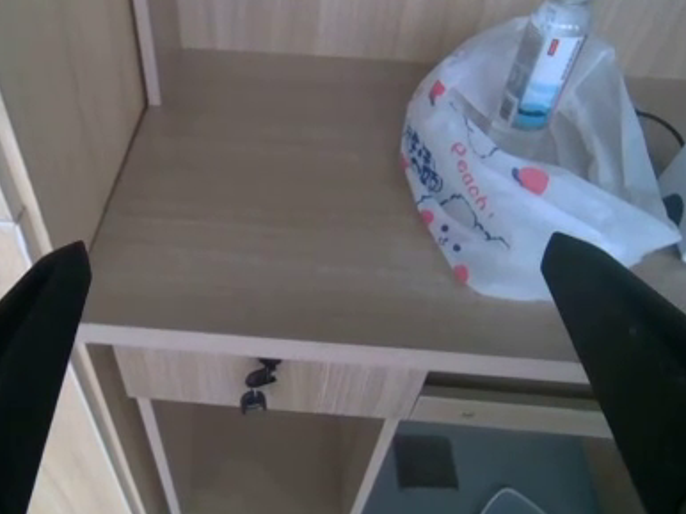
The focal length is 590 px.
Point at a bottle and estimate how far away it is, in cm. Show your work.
Location: (557, 29)
Opposite edges: (524, 36), (574, 58)
Size in pixels = √((574 − 524)² + (58 − 36)²) = 55 px
Real size ≈ 4.9 cm
Depth = focal length × real size ÷ size in pixels = 590 × 4.9 ÷ 55 = 52.6 cm
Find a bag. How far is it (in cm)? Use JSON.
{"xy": [498, 200], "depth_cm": 47.8}
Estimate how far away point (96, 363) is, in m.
0.55
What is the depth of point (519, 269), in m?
0.48
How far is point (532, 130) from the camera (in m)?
0.59
